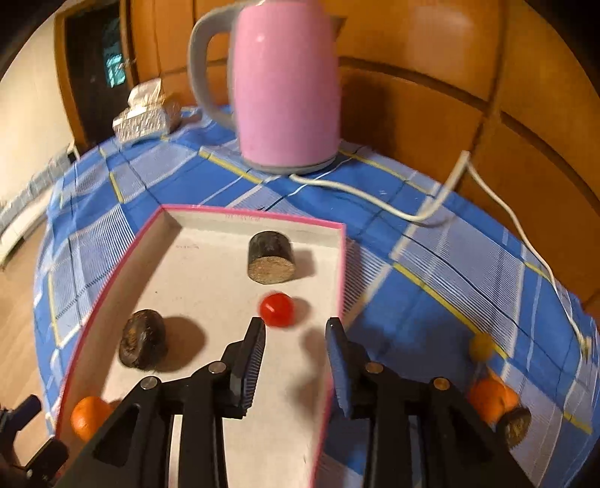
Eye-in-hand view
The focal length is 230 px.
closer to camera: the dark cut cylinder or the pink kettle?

The dark cut cylinder

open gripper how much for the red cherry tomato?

Around 26 millimeters

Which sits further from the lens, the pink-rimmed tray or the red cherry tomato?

The pink-rimmed tray

